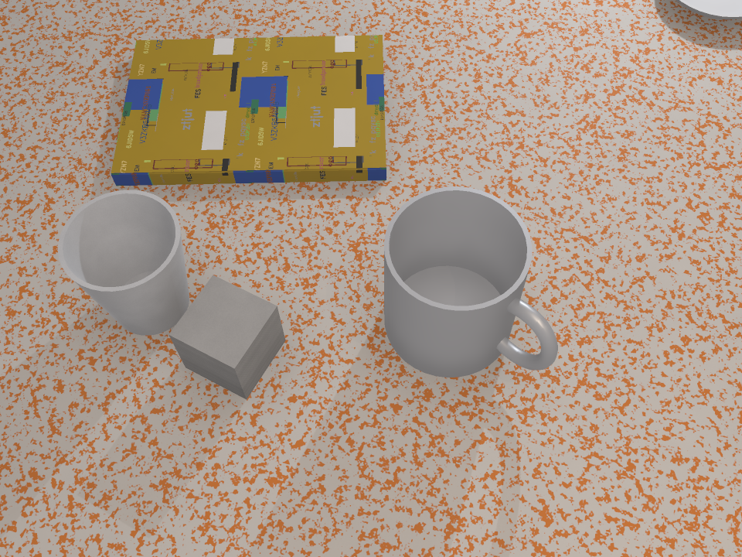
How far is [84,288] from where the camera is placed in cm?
48.9

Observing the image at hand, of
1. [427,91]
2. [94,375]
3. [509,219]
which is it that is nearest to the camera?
[509,219]

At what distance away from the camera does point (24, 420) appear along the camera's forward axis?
529mm

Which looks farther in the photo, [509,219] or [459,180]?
[459,180]

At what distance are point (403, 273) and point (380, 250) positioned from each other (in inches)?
1.46

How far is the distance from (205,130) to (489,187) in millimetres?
226

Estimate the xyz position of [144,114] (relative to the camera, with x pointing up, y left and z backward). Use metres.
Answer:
(0.130, 0.181, -0.644)

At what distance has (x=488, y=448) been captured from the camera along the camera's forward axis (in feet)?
1.69

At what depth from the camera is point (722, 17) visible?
0.68 metres

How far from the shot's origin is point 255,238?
1.965ft

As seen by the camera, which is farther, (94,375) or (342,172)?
(342,172)

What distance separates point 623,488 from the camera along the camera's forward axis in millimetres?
500

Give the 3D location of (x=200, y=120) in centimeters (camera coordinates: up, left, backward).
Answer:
(12.5, 13.5, -64.0)

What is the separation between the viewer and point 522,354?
515mm

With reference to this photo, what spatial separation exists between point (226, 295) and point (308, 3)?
33.5 cm

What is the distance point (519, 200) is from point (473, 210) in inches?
4.22

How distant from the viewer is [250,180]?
622 millimetres
